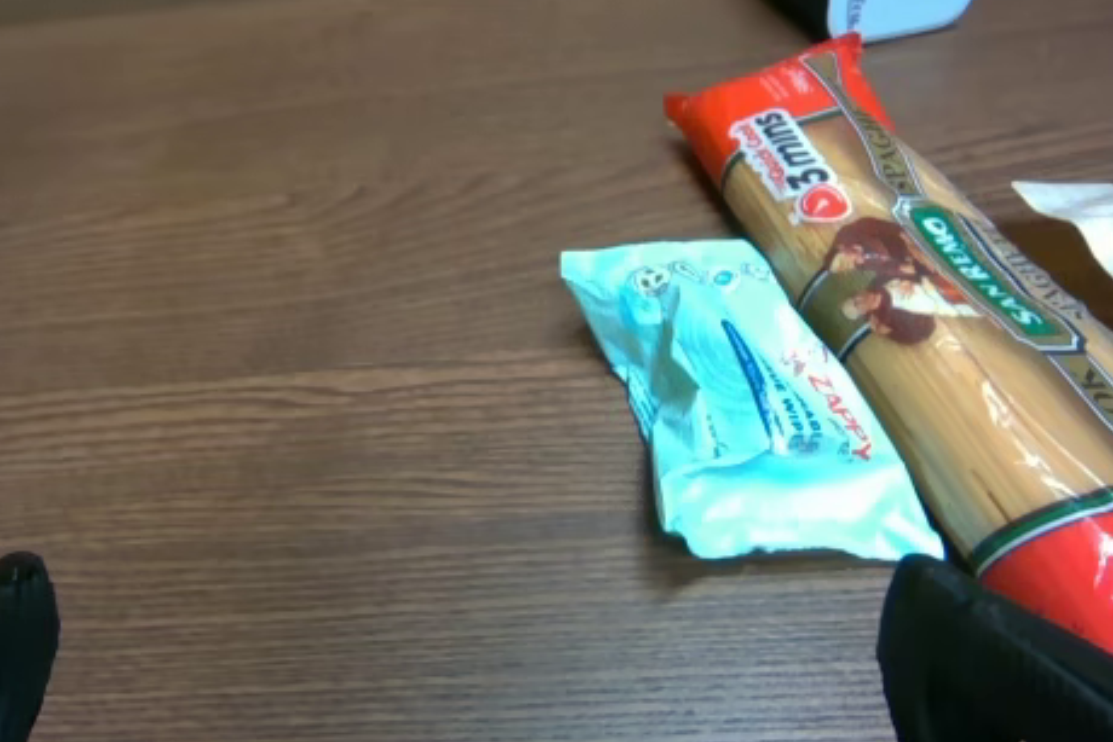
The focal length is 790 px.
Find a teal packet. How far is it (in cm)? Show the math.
Position in the image: (780, 472)
Edge pixels: (650, 444), (844, 368)
Apparent span = √((844 - 650)² + (444 - 368)²) = 208 px
Real span ≈ 6.7 cm
Distance from the camera = focal length · real span / apparent span = 790 · 6.7 / 208 = 25.4 cm
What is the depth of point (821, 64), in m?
0.353
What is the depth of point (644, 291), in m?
0.280
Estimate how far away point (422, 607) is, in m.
0.239
